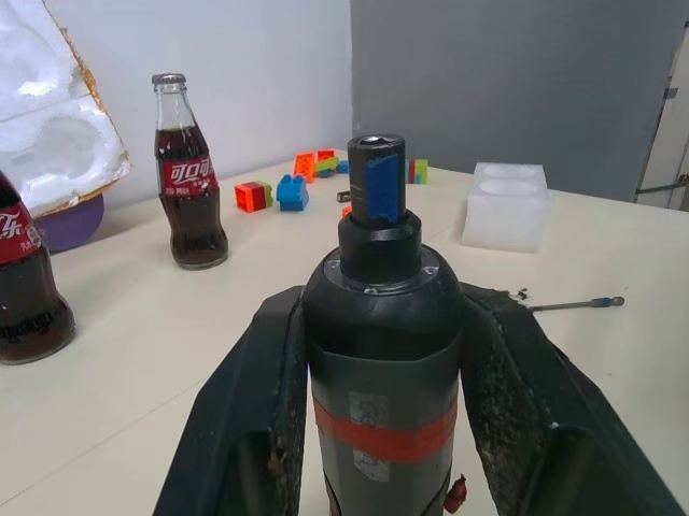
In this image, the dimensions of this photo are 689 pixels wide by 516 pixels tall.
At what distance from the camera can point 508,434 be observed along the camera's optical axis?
2.72 inches

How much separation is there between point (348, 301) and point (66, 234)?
1.773 ft

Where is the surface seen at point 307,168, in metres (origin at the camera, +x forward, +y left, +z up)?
(0.734, 0.066, 0.158)

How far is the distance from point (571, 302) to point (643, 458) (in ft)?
1.094

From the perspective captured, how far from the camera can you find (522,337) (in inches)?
2.84

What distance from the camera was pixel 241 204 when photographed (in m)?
0.612

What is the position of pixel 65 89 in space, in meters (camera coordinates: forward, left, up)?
(0.465, 0.305, 0.187)

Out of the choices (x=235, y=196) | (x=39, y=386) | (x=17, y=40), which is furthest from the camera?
(x=235, y=196)

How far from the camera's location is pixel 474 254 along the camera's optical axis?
45.2 centimetres

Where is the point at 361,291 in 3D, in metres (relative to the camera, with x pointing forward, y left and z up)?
(0.079, -0.003, -0.006)

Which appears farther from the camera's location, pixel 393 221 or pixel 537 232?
pixel 537 232

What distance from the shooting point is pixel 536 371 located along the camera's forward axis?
0.214 feet

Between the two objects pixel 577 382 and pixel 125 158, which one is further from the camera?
pixel 125 158

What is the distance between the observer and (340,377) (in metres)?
0.083

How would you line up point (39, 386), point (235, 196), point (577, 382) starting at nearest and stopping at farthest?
point (577, 382) < point (39, 386) < point (235, 196)

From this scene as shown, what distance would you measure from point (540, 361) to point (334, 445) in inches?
1.91

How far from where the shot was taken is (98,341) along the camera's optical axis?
0.337 metres

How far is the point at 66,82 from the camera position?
0.464 meters

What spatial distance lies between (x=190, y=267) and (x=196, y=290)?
0.051m

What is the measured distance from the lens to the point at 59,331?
32.5 centimetres

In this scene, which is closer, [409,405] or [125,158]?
[409,405]
